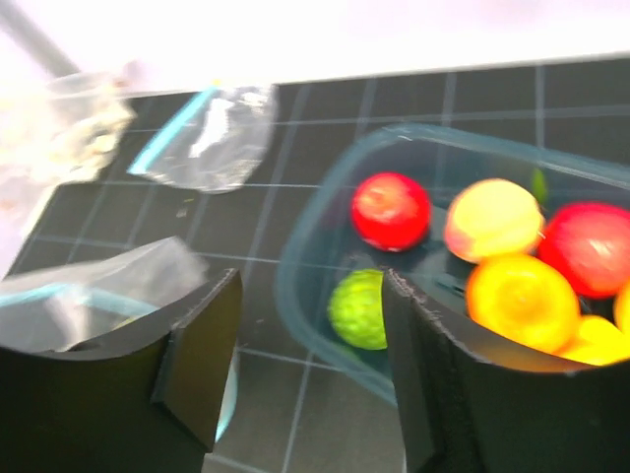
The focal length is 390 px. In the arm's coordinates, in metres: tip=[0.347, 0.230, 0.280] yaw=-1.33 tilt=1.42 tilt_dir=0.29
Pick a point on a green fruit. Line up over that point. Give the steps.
Green fruit: at (355, 307)
Spot straight below the gripper: (401, 389)
Gap right in the picture: about -0.024 m
Gap up in the picture: about 0.058 m
Picture right, in the arm's axes = (cos(yaw), sin(yaw)) = (cos(-1.33), sin(-1.33)) = (0.238, -0.971)
Picture up, in the arm's axes = (-sin(yaw), cos(yaw)) = (0.971, 0.238)
Move = gap right * picture right + gap up * picture up = -0.024 * (0.238, -0.971) + 0.058 * (0.971, 0.238) = (0.051, 0.037) m
Target = tip + move = (0.347, 0.230) + (0.051, 0.037) = (0.398, 0.267) m
Length of the move = sqrt(0.051^2 + 0.037^2) = 0.063 m
Lined up to begin with (within 0.02 m)? 0.063 >= 0.02, so no
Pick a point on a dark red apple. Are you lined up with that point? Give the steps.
Dark red apple: at (585, 243)
Spot straight below the gripper: (401, 389)
Gap right in the picture: about 0.165 m
Gap up in the picture: about 0.089 m
Picture right, in the arm's axes = (cos(yaw), sin(yaw)) = (cos(-1.33), sin(-1.33)) = (0.238, -0.971)
Picture up, in the arm's axes = (-sin(yaw), cos(yaw)) = (0.971, 0.238)
Move = gap right * picture right + gap up * picture up = 0.165 * (0.238, -0.971) + 0.089 * (0.971, 0.238) = (0.126, -0.139) m
Target = tip + move = (0.347, 0.230) + (0.126, -0.139) = (0.473, 0.091) m
Length of the move = sqrt(0.126^2 + (-0.139)^2) = 0.188 m
Lined up (within 0.02 m)? 0.188 >= 0.02, so no
